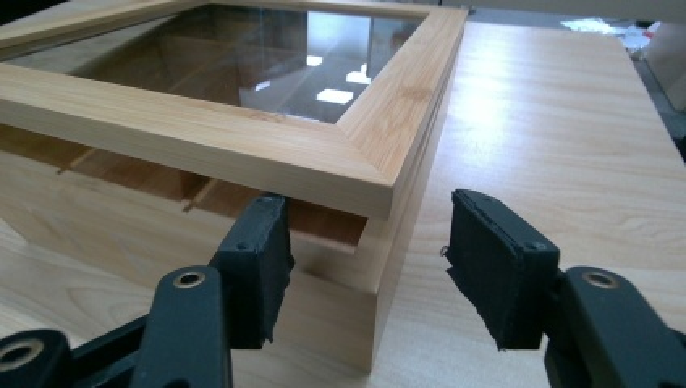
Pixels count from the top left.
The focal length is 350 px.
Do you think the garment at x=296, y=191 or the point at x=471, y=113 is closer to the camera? Can't see any garment.
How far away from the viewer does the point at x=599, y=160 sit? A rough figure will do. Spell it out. Twenty-six centimetres.
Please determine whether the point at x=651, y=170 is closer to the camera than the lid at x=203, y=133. No.
